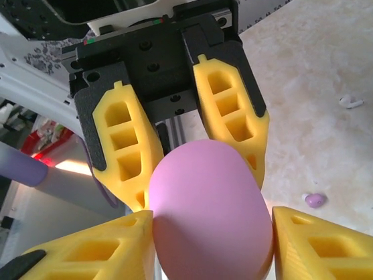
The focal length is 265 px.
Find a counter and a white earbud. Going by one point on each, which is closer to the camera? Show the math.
Counter: pixel (347, 38), depth ≈ 48.1 cm
White earbud: pixel (350, 101), depth ≈ 40.3 cm
Comparison: 40.3 < 48.1
Closer to the camera: white earbud
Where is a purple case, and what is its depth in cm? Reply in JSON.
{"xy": [206, 186], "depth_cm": 9.3}
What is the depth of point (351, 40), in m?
0.473
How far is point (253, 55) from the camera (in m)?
0.588
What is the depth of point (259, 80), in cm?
53.4
